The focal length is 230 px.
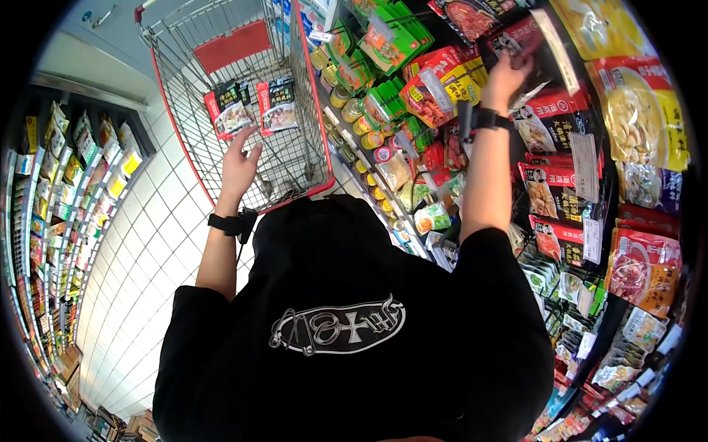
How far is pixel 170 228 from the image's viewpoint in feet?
3.98

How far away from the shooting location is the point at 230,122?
29.43 inches

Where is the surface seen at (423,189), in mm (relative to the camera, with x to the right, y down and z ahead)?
(345, -145, 1026)

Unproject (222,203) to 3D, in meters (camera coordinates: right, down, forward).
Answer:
(-0.225, -0.030, 0.358)

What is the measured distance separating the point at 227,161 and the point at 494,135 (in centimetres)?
46.6

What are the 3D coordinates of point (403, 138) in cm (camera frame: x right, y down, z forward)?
(17.4, -26.2, 68.8)

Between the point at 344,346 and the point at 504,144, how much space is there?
37.2 centimetres

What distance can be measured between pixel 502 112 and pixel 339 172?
1.22 meters

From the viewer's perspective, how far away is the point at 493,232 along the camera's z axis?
30.7 centimetres

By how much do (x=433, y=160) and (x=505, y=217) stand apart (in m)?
0.51

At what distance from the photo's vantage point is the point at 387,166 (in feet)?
3.34

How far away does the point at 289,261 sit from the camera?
31.3 cm

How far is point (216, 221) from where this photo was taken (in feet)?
1.15

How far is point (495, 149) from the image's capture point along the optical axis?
0.30 meters

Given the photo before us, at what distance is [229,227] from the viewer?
0.36 m

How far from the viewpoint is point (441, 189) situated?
1.07m

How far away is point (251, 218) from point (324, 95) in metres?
0.74
